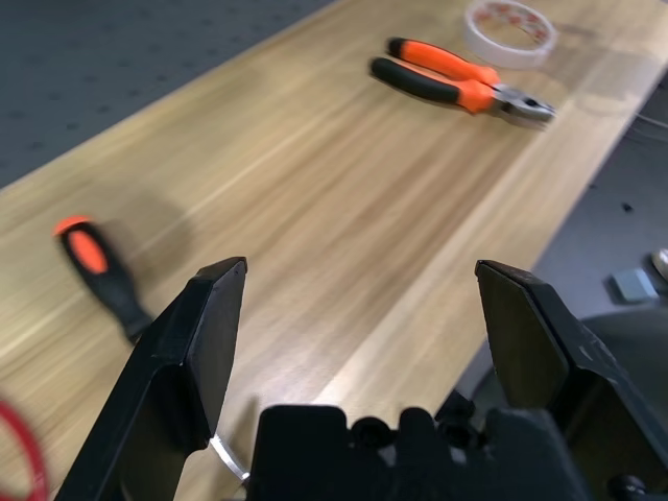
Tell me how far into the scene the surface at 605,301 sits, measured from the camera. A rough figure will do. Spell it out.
nine hundred thirty-seven millimetres

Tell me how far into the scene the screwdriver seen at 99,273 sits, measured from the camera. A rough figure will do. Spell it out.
two hundred thirteen millimetres

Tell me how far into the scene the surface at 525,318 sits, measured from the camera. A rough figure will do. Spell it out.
ninety-five millimetres

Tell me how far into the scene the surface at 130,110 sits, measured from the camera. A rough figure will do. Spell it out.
two hundred ninety-six millimetres

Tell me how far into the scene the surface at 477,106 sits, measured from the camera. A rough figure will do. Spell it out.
three hundred twenty-nine millimetres

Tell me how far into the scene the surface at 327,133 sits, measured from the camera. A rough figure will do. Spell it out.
three hundred eight millimetres

